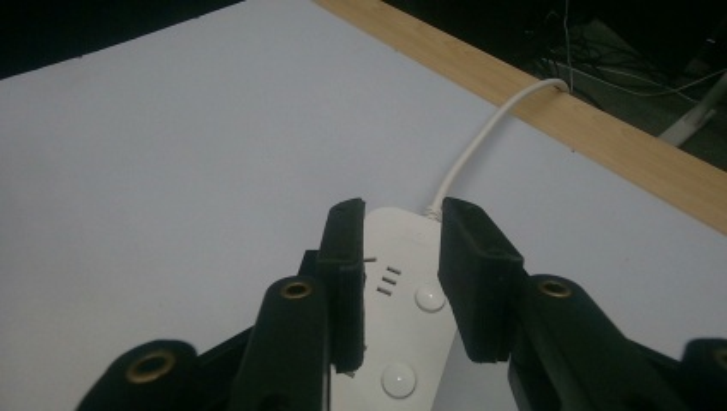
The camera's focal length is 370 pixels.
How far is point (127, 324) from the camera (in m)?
0.205
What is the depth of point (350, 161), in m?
0.286
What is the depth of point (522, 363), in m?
0.068
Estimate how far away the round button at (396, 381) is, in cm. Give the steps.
Physical size ~ 1.5 cm
Endpoints: (381, 381), (415, 381)
Size in the image = 415 - 381 = 34 px
Distance from the camera = focal length * physical size / size in the image = 370 * 1.5 / 34 = 16.3 cm
